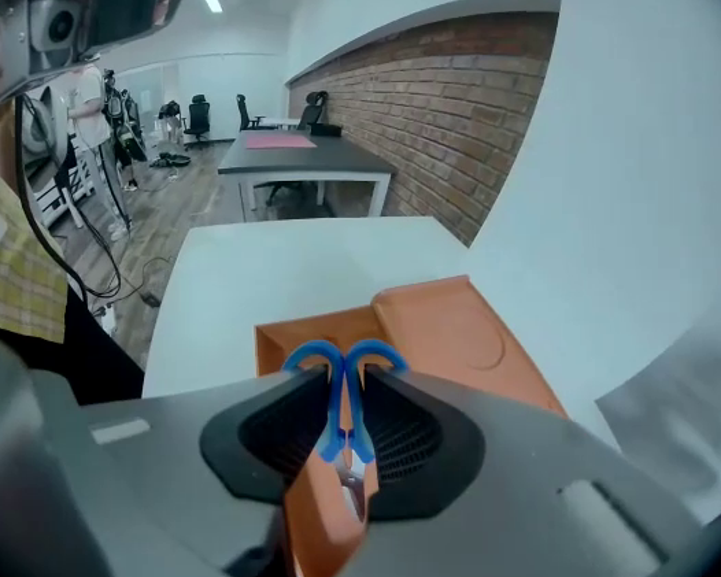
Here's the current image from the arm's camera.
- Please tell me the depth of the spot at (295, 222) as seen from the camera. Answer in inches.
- 15.7 in
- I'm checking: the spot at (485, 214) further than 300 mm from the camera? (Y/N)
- Y
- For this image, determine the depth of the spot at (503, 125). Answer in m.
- 0.432 m
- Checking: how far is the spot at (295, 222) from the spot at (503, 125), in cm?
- 66.5 cm
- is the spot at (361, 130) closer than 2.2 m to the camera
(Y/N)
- Y
